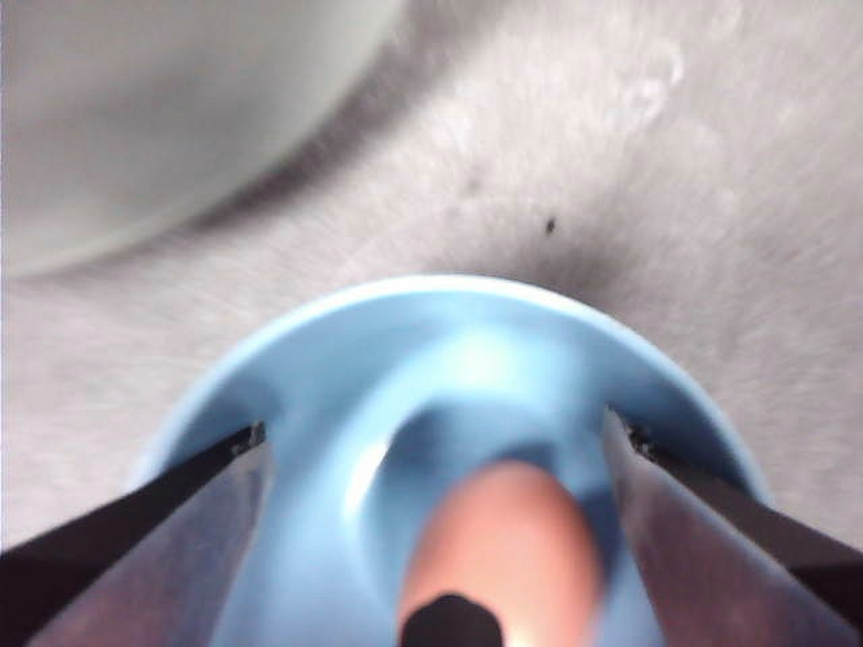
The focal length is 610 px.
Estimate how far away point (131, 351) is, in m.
0.17
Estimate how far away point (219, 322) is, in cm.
17.1
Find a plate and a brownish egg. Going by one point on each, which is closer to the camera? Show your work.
Plate: pixel (310, 405), depth ≈ 13.8 cm
Brownish egg: pixel (507, 554), depth ≈ 11.5 cm
Comparison: 11.5 < 13.8
Answer: brownish egg
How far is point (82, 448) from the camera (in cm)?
16.8
